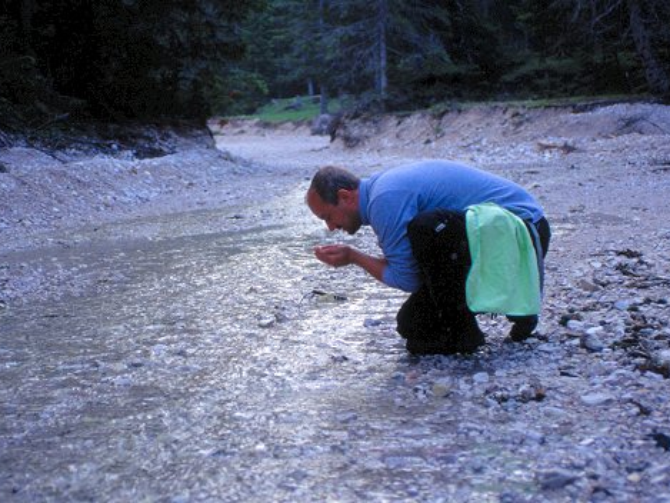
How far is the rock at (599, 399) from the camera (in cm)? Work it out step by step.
Opposite edges: (580, 399), (612, 399)
Physical size ~ 14.5 cm
Apparent size = 612 - 580 = 32 px
Focal length ~ 770 px
Depth = focal length * physical size / apparent size = 770 * 14.5 / 32 = 348.9 cm
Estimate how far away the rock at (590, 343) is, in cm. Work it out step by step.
Opposite edges: (580, 344), (604, 344)
Physical size ~ 13.1 cm
Apparent size = 604 - 580 = 24 px
Depth = focal length * physical size / apparent size = 770 * 13.1 / 24 = 420.3 cm
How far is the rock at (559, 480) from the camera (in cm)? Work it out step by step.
Opposite edges: (536, 483), (577, 476)
Physical size ~ 14.7 cm
Apparent size = sqrt((577 - 536)**2 + (483 - 476)**2) = 42 px
Depth = focal length * physical size / apparent size = 770 * 14.7 / 42 = 269.5 cm
